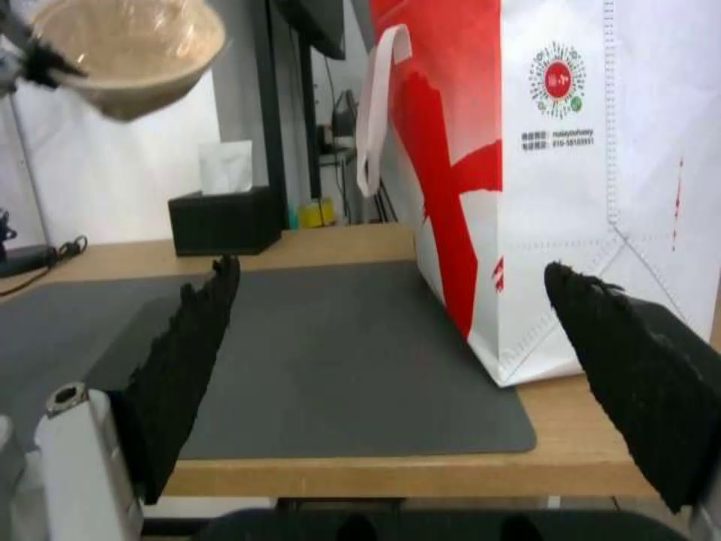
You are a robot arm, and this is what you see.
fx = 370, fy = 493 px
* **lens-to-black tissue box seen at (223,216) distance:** 0.754 m
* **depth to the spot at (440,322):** 0.453 m
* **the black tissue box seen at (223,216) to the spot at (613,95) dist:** 0.673 m
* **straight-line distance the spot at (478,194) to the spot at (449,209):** 0.032 m
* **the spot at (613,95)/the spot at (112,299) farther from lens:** The spot at (112,299)
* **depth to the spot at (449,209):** 0.338 m
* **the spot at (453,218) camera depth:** 0.336 m
